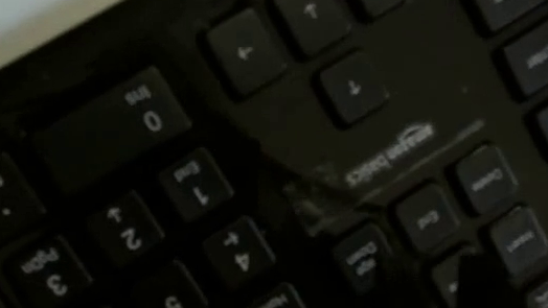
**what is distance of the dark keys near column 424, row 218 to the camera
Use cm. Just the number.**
19.3

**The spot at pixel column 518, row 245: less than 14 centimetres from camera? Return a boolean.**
False

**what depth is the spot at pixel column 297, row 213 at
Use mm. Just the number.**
186

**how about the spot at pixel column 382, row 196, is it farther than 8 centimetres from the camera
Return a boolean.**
True

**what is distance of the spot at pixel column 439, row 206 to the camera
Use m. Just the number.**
0.194

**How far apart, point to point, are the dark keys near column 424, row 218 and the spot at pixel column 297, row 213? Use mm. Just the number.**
33

